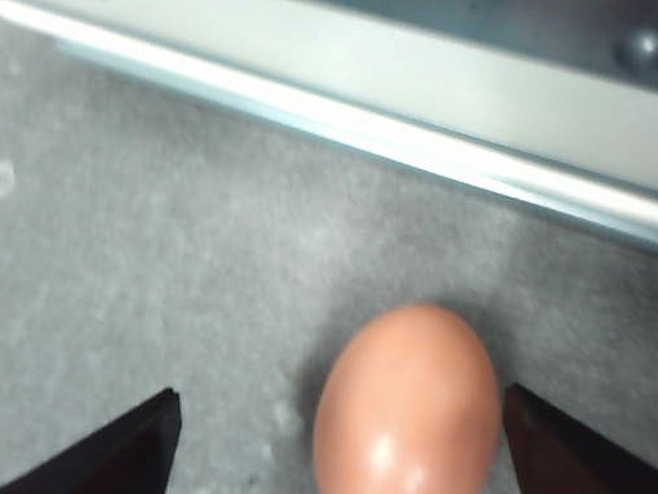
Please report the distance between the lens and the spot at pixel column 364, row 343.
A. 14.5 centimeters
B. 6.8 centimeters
A
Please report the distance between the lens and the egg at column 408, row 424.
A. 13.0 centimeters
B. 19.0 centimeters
A
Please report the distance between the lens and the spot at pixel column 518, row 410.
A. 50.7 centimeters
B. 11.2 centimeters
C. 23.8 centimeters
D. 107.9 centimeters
B
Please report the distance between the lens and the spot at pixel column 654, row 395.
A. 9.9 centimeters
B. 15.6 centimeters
B
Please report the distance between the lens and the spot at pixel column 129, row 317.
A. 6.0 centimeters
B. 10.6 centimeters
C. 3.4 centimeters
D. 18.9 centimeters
D
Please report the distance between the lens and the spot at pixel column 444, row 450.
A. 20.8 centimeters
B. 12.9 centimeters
B
